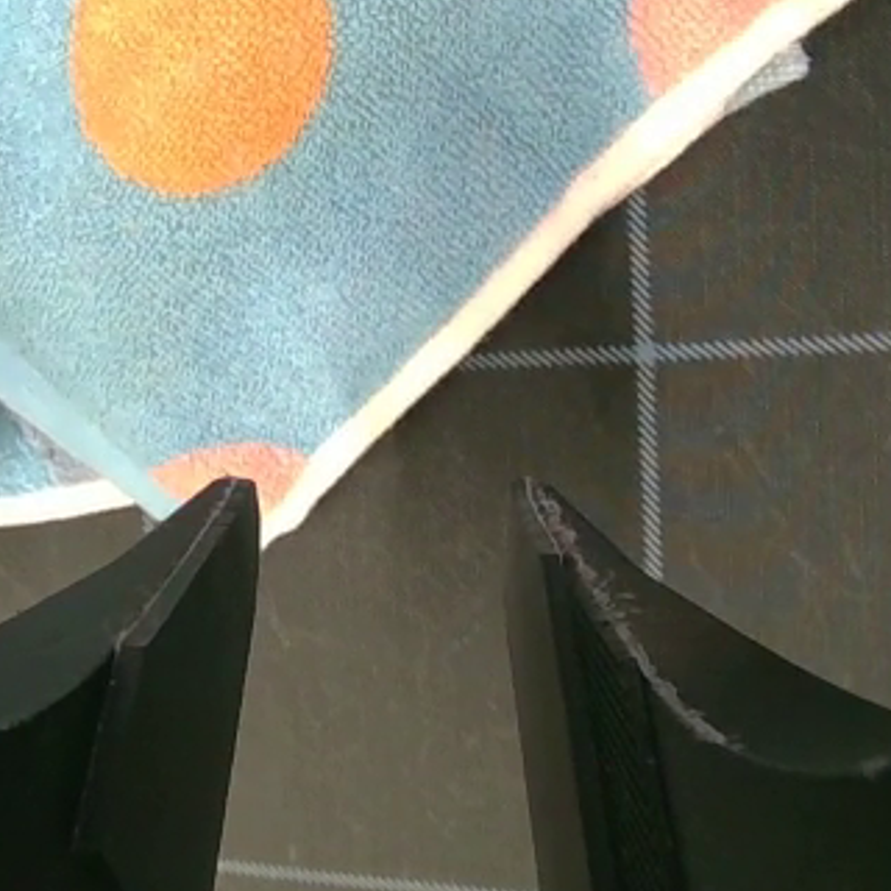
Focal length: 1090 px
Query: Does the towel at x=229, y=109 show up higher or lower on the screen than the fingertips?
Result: The towel at x=229, y=109 is higher in the frame.
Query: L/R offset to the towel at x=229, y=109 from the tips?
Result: 2.5 centimetres to the left, approximately.
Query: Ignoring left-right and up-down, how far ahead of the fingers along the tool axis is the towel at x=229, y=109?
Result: About 6.9 centimetres.
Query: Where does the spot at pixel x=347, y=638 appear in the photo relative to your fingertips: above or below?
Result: In the photo, the spot at pixel x=347, y=638 is below the fingertips.
